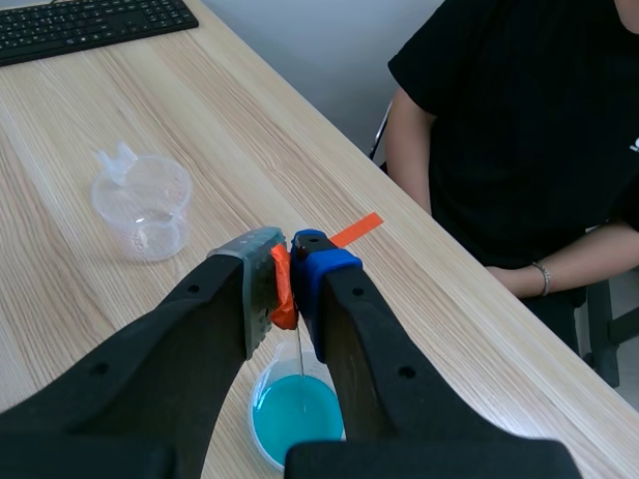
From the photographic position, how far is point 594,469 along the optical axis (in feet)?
1.32

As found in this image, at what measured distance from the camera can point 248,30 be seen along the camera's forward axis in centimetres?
84.8

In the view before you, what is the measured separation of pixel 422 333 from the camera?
1.501 ft

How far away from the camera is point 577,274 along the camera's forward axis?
0.65 metres

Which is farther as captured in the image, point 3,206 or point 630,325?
point 630,325

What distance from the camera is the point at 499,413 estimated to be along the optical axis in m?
0.42

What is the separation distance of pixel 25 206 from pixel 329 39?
663 millimetres

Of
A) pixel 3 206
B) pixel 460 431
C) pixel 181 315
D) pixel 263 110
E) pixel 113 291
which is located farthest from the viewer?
pixel 263 110

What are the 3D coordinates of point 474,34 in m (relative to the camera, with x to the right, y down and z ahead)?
(0.234, -0.310, 0.598)

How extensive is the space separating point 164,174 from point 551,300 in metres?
0.64

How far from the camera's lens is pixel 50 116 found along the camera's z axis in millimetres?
550

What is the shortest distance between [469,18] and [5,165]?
2.178 feet

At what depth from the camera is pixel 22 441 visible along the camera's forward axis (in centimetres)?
4.6

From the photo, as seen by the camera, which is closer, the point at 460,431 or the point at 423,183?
the point at 460,431

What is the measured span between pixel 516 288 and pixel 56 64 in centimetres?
78.9

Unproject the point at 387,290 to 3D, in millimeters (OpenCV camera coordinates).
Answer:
(81, 60, 481)

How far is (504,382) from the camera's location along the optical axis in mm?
440

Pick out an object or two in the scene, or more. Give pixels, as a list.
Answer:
- blue beaker (299, 419)
